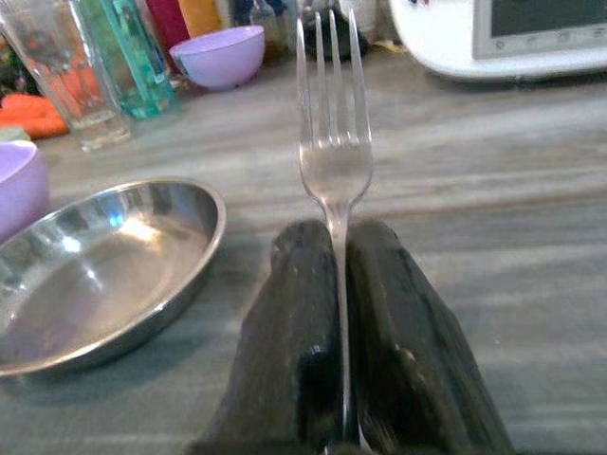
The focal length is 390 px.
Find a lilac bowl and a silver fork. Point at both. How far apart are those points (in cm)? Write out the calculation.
Lilac bowl: at (220, 61), depth ≈ 50.6 cm
Silver fork: at (336, 158), depth ≈ 12.0 cm
Gap in the image plane ≈ 22.8 cm
Depth gap = 50.6 − 12.0 = 38.6 cm
Straight-line distance = √(gap in the image plane² + depth gap²) = √(22.8² + 38.6²) = 44.8 cm
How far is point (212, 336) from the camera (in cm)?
17.8
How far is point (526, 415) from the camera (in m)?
0.126
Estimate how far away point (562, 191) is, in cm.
21.5
